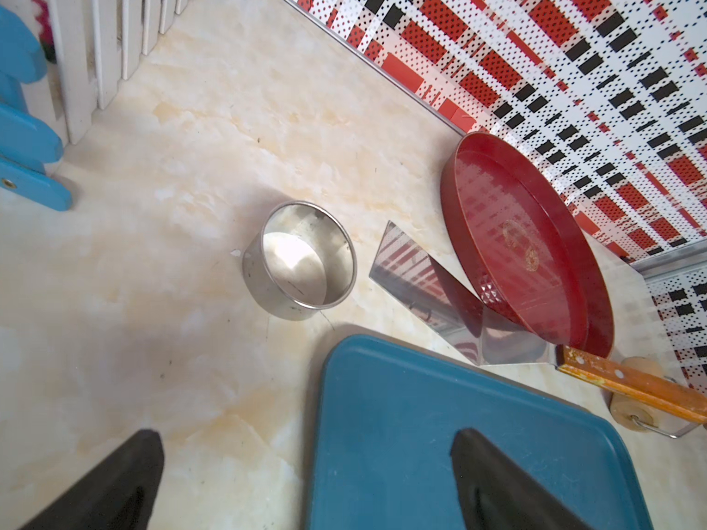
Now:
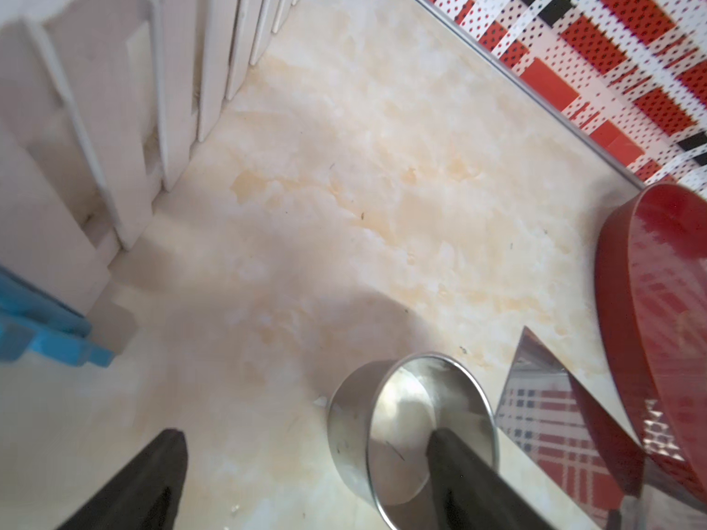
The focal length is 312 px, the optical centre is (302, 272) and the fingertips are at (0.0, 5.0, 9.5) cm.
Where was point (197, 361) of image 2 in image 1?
[136, 219]
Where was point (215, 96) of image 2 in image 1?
[134, 46]
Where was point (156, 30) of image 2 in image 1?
out of view
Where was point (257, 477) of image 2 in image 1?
[190, 295]
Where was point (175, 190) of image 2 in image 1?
[108, 110]
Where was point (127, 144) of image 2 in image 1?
[77, 47]
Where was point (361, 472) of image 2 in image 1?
[265, 279]
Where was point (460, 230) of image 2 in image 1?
[335, 156]
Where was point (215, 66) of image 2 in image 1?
[132, 20]
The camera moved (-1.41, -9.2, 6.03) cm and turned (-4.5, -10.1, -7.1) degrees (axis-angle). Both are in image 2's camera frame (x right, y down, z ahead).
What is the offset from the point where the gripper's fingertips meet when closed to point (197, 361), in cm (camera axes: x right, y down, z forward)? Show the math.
In image 1: (136, 219)
Lens distortion: small
Without the rotation = (136, 219) rotated by (4.5, 10.1, 7.1) degrees = (207, 182)
Disparity in y = 182 − 361 = -179 px
Pixels from centre = 182 − 272 = -90 px
Depth = (focal length × move down − pixels from centre × move ahead) ÷ disparity = (312 × (-9.2) − (-90) × 6.03) ÷ (-179) = (-2870.4 − (-542.7)) ÷ (-179) = -2327.7 ÷ (-179) = 13.0 cm
Right of the camera ≈ -4.4 cm
Down from the camera ≈ 3.5 cm
Offset = (right, down, depth) − fingertips = (-4.4, 3.5, 13.0) − (0.0, 5.0, 9.5) = (-4.4, -1.5, 3.5) cm
Between the fingers? no
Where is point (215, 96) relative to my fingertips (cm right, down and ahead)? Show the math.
In image 1: (134, 46)
Lens distortion: small, but non-square pixels can throw off triangulation
Depth ≈ 15.1 cm
Right of the camera ≈ -4.2 cm
Down from the camera ≈ -8.0 cm
Offset = (right, down, depth) − fingertips = (-4.2, -8.0, 15.1) − (0.0, 5.0, 9.5) = (-4.2, -13.0, 5.6) cm
Between the fingers? no
